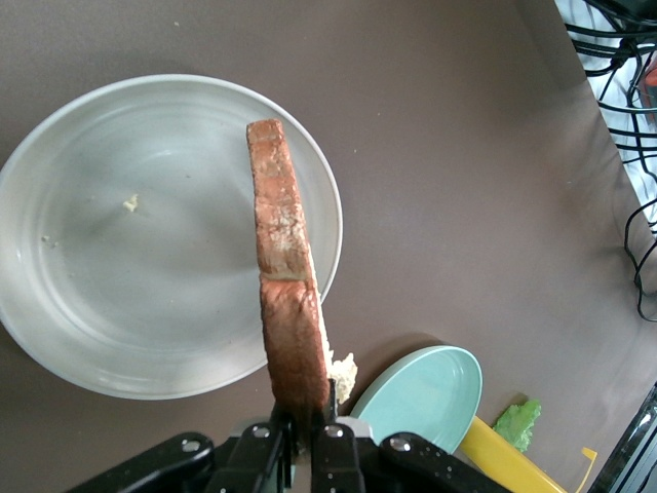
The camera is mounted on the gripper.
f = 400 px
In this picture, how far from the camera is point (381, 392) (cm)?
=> 41.0
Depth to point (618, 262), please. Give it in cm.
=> 65.3
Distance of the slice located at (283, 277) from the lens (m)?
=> 0.117
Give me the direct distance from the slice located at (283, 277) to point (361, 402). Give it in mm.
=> 313
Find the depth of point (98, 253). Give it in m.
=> 0.230
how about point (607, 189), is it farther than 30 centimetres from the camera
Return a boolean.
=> true
